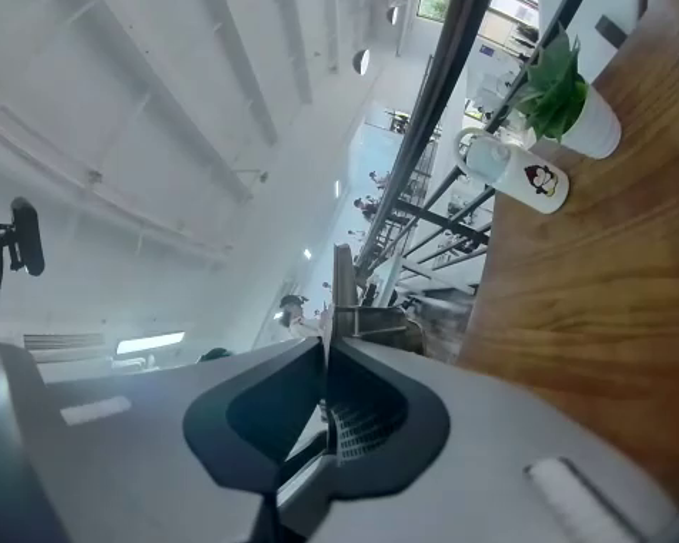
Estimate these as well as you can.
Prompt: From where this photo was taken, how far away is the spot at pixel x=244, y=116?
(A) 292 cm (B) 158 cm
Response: (A)

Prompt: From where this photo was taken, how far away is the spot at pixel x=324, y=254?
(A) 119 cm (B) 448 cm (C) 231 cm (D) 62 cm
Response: (B)

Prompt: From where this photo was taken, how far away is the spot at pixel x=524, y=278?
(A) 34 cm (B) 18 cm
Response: (A)

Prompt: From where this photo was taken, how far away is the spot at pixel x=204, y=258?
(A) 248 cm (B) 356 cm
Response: (B)

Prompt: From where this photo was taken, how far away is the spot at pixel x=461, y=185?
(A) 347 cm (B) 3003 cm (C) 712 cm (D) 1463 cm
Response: (A)

